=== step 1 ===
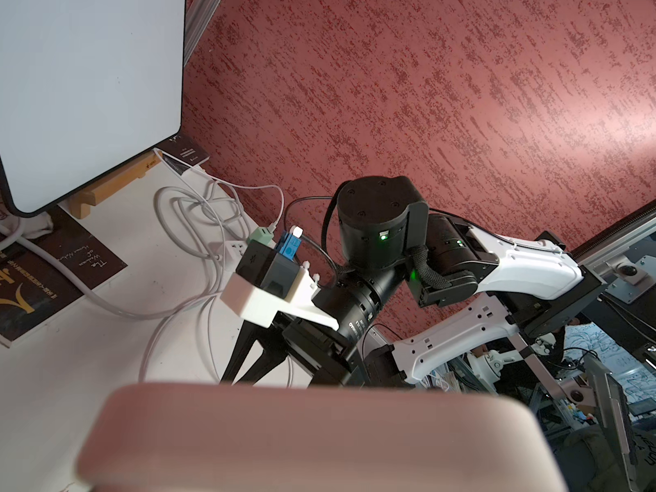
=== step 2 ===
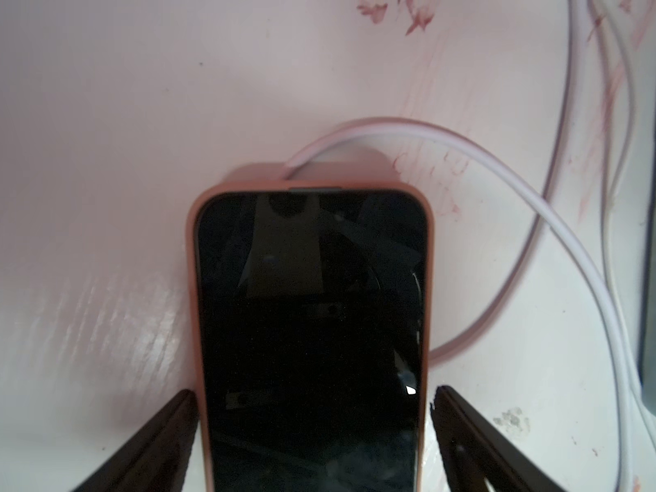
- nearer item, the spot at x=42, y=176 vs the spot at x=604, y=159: the spot at x=42, y=176
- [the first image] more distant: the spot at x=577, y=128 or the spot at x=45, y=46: the spot at x=577, y=128
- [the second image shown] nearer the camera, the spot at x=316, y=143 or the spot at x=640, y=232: the spot at x=316, y=143
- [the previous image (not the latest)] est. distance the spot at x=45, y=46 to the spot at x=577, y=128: 89.8 cm
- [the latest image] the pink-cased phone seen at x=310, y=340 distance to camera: 9.0 cm
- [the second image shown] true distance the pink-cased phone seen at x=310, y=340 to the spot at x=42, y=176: 9.5 cm
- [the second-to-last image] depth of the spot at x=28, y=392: 24.6 cm
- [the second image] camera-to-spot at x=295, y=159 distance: 9.2 cm
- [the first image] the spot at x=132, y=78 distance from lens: 39.9 cm
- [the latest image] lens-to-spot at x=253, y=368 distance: 8.8 cm
